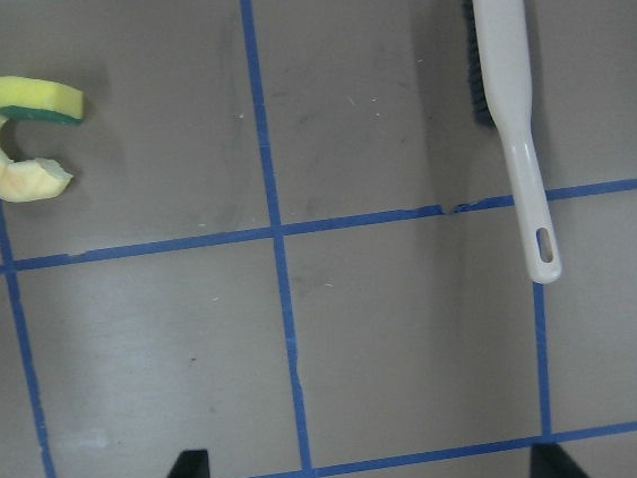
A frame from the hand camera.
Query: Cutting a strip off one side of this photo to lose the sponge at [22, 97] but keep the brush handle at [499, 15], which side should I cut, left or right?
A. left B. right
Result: A
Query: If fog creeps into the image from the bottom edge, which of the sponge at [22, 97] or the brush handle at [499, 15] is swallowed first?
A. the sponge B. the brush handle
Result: A
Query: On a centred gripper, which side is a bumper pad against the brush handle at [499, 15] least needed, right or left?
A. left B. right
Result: A
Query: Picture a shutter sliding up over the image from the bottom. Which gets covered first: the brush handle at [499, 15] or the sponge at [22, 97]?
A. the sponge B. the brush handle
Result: A
